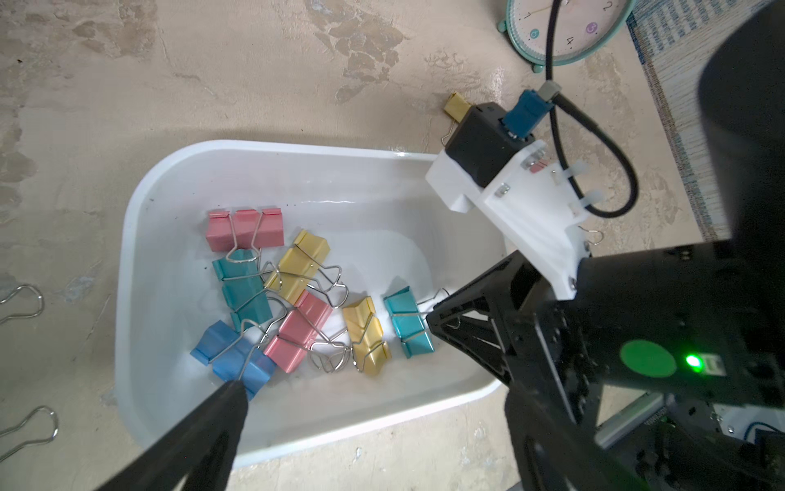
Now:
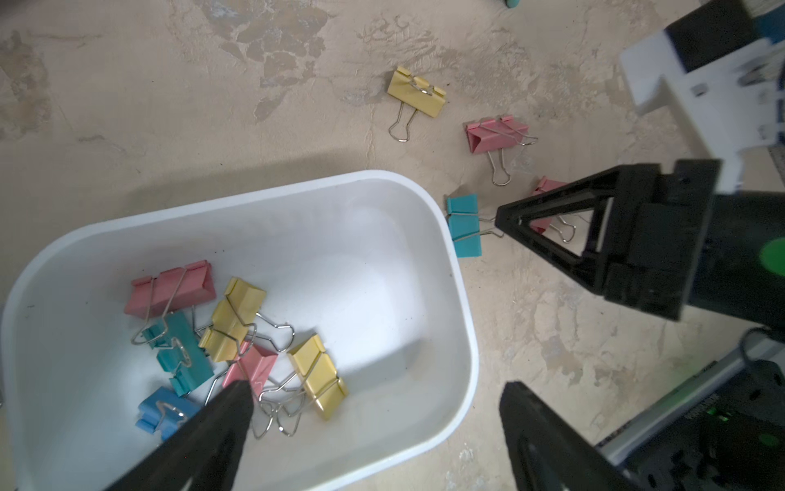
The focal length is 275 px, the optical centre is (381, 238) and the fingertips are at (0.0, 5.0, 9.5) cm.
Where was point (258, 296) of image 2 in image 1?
[325, 250]
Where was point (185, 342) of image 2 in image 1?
[252, 279]
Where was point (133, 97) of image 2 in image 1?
[232, 52]
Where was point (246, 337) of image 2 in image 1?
[306, 288]
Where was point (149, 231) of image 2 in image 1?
[254, 161]
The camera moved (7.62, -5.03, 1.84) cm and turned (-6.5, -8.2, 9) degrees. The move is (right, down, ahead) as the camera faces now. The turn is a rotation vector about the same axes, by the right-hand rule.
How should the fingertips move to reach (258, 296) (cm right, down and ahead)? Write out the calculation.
Same point in image 1: (325, 250)
Lens distortion: small
With the camera's turn undone = (325, 250) rotated by (6.5, 8.2, -9) degrees = (365, 224)
Disparity in x = 365 - 258 = 107 px
Pixels from centre = 365 - 381 = -16 px
Depth = (focal length · move right - pixels from centre · move ahead) / disparity = (275 · 7.62 - (-16) · 1.84) / 107 = (2095.5 - (-29.44)) / 107 = 2124.94 / 107 = 19.9 cm
Right of the camera ≈ -8.9 cm
Down from the camera ≈ 3.9 cm
Offset = (right, down, depth) - fingertips = (-8.9, 3.9, 19.9) - (0.0, 5.0, 9.5) = (-8.9, -1.1, 10.4) cm
Between the fingers? no
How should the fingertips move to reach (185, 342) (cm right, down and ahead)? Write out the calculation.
Same point in image 1: (252, 279)
Lens distortion: small
With the camera's turn undone = (252, 279) rotated by (6.5, 8.2, -9) degrees = (304, 262)
Disparity in x = 304 - 185 = 119 px
Pixels from centre = 304 - 381 = -77 px
Depth = (focal length · move right - pixels from centre · move ahead) / disparity = (275 · 7.62 - (-77) · 1.84) / 119 = (2095.5 - (-141.68)) / 119 = 2237.18 / 119 = 18.8 cm
Right of the camera ≈ -13.4 cm
Down from the camera ≈ 6.7 cm
Offset = (right, down, depth) - fingertips = (-13.4, 6.7, 18.8) - (0.0, 5.0, 9.5) = (-13.4, 1.7, 9.3) cm
Between the fingers? no
